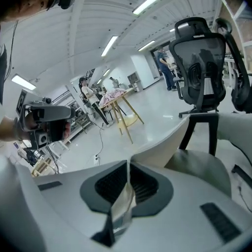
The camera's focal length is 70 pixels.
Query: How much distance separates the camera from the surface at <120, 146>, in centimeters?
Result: 129.1 centimeters, roughly.
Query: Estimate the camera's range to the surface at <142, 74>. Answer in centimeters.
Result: It's about 419.8 centimeters away.
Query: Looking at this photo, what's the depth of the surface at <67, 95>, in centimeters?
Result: 288.9 centimeters, roughly.
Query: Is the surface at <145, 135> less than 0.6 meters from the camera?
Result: no
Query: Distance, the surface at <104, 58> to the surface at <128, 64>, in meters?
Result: It's about 1.530 meters.
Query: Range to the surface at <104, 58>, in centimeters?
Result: 319.5 centimeters.
